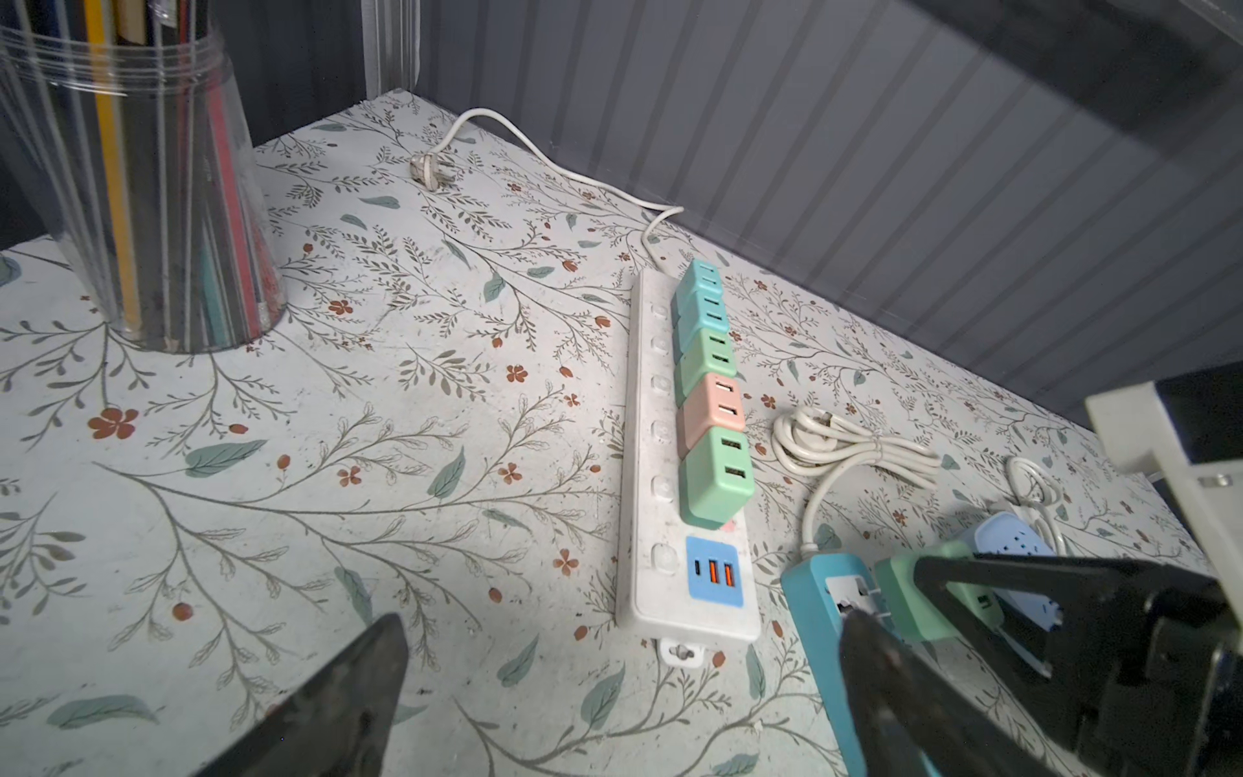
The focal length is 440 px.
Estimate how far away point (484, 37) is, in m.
0.524
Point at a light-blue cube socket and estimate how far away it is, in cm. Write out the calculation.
Location: (701, 314)
Edge pixels: (675, 330), (724, 306)
Apparent size = sqrt((724 - 675)^2 + (330 - 306)^2) = 55 px
True size ≈ 4.1 cm
Distance from the camera = focal length * true size / apparent size = 440 * 4.1 / 55 = 32.8 cm
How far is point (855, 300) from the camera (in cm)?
63.3
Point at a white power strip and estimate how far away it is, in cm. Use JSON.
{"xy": [693, 624], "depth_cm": 22.9}
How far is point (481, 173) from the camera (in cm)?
48.0
